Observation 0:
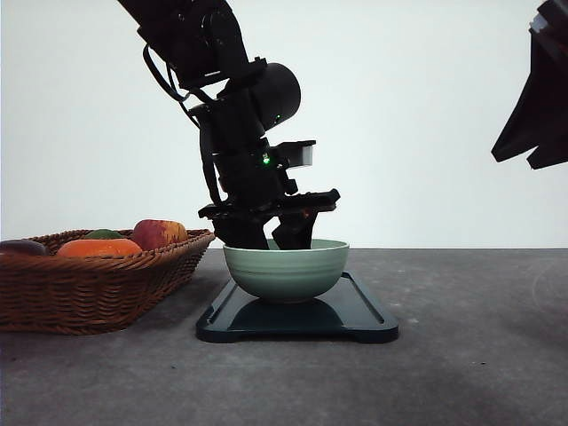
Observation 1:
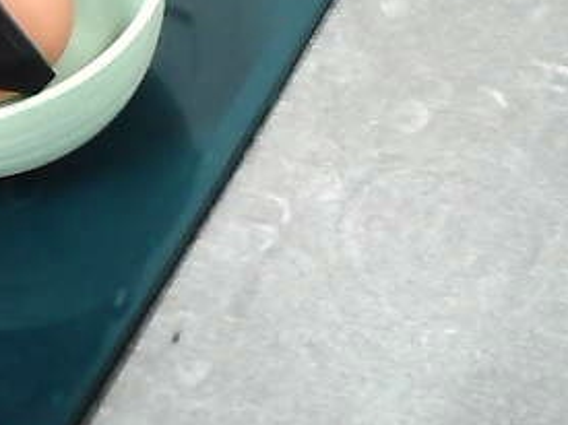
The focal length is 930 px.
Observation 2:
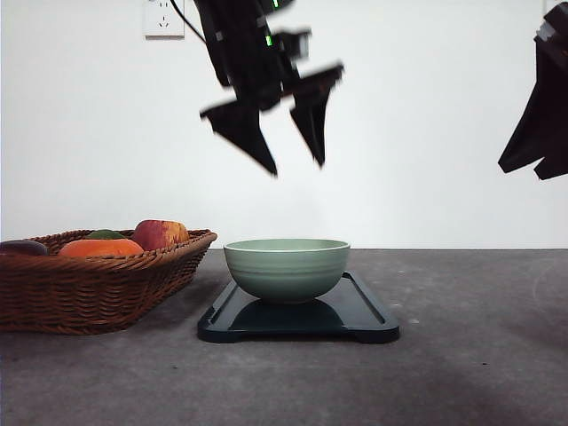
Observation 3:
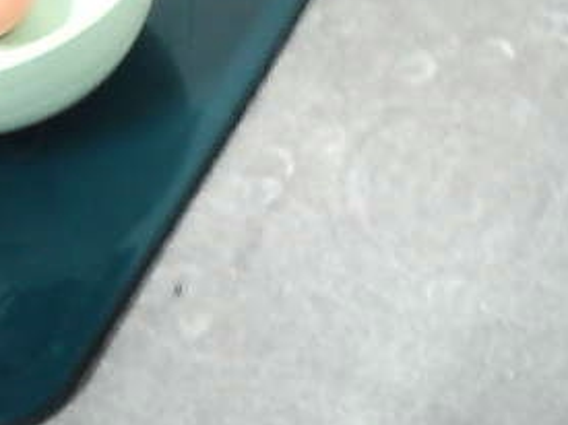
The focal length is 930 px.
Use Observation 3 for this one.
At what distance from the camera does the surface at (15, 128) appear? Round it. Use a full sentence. The distance between the camera and the surface at (15, 128) comes out to 0.29 m.
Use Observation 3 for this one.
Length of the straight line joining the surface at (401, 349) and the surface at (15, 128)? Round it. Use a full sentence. The actual distance between the surface at (401, 349) and the surface at (15, 128) is close to 0.14 m.
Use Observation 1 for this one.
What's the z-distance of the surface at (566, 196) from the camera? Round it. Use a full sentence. The distance between the lens and the surface at (566, 196) is 0.32 m.
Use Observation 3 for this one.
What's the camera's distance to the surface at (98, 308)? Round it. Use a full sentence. The range from the camera to the surface at (98, 308) is 0.27 m.
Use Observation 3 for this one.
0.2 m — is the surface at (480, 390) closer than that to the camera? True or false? False
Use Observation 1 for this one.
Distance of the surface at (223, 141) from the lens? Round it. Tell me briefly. The surface at (223, 141) is at a depth of 0.32 m.
